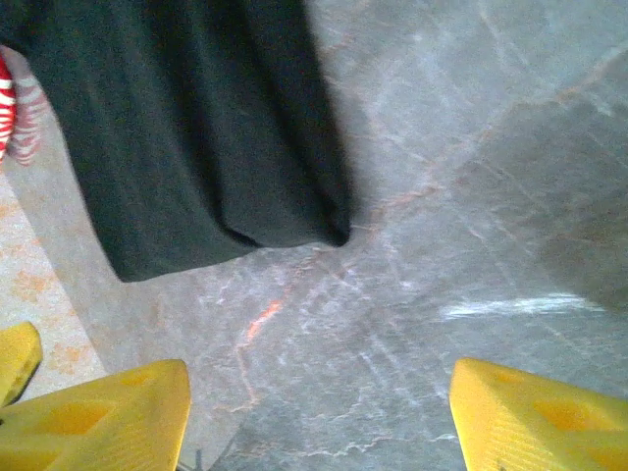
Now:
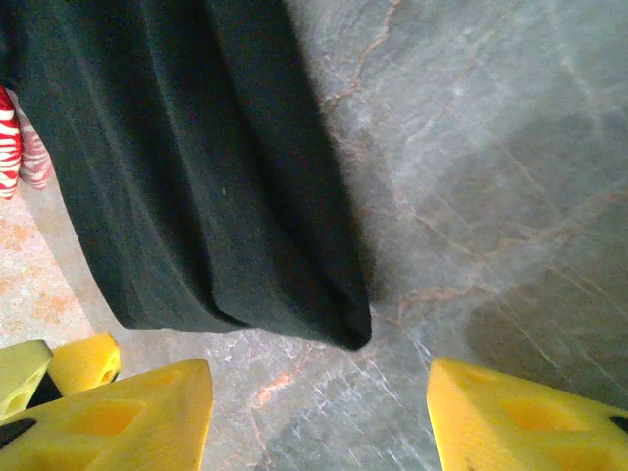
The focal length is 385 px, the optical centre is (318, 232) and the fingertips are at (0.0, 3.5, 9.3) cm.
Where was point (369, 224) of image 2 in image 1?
[352, 148]
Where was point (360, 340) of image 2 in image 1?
[341, 238]
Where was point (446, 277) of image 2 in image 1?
[408, 182]
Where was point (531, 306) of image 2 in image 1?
[465, 195]
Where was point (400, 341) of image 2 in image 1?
[373, 246]
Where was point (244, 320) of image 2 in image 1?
[251, 235]
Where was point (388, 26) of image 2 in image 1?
out of view
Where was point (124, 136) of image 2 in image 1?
[155, 80]
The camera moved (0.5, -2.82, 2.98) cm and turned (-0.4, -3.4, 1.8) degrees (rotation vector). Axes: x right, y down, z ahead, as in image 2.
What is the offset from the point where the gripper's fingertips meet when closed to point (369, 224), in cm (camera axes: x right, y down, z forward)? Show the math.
In image 1: (352, 148)
Lens distortion: small
Without the rotation = (352, 148) rotated by (0.4, 3.4, -1.8) degrees = (373, 143)
Disparity in y = 143 - 224 = -81 px
Pixels from centre = 143 - 232 = -89 px
Depth = (focal length * move down - pixels from centre * move ahead) / disparity = (385 * (-2.82) - (-89) * 2.98) / (-81) = (-1085.7 - (-265.22)) / (-81) = -820.48 / (-81) = 10.1 cm
Right of the camera = (x - centre x) * depth / focal length = (369 - 318) * 10.1 / 385 = 1.3 cm
Down from the camera = (y - centre y) * depth / focal length = (224 - 232) * 10.1 / 385 = -0.2 cm
Offset = (right, down, depth) - fingertips = (1.3, -0.2, 10.1) - (0.0, 3.5, 9.3) = (1.3, -3.7, 0.8) cm
Between the fingers? no
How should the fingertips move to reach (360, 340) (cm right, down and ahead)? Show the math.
In image 1: (341, 238)
Lens distortion: small
Without the rotation = (341, 238) rotated by (0.4, 3.4, -1.8) degrees = (364, 234)
Disparity in y = 234 - 340 = -106 px
Pixels from centre = 234 - 232 = 2 px
Depth = (focal length * move down - pixels from centre * move ahead) / disparity = (385 * (-2.82) - 2 * 2.98) / (-106) = (-1085.7 - 5.96) / (-106) = -1091.66 / (-106) = 10.3 cm
Right of the camera = (x - centre x) * depth / focal length = (360 - 318) * 10.3 / 385 = 1.1 cm
Down from the camera = (y - centre y) * depth / focal length = (340 - 232) * 10.3 / 385 = 2.9 cm
Offset = (right, down, depth) - fingertips = (1.1, 2.9, 10.3) - (0.0, 3.5, 9.3) = (1.1, -0.6, 1.0) cm
Between the fingers? maybe
